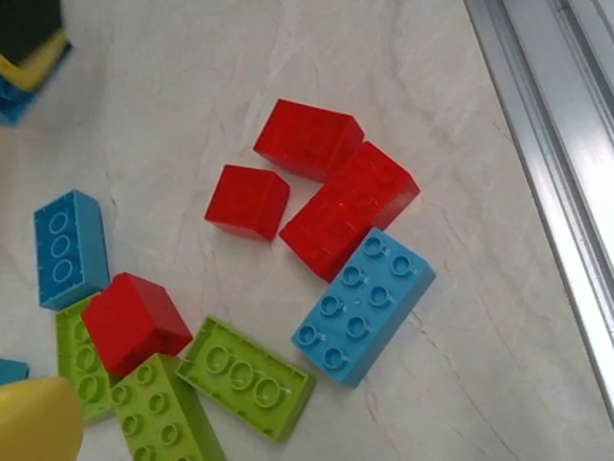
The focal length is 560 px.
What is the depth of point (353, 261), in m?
0.251
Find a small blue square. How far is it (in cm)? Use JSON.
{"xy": [2, 372], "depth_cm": 29.7}
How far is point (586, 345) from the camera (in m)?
0.221
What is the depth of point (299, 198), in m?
0.294
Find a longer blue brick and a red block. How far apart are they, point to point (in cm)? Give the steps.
Longer blue brick: at (384, 279), depth ≈ 24.2 cm
Red block: at (135, 323), depth ≈ 26.4 cm
Offset in the image plane ≈ 11.9 cm
Depth offset = 26.4 − 24.2 = 2.2 cm
Distance = √(offset in the image plane² + depth offset²) = √(11.9² + 2.2²) = 12.1 cm
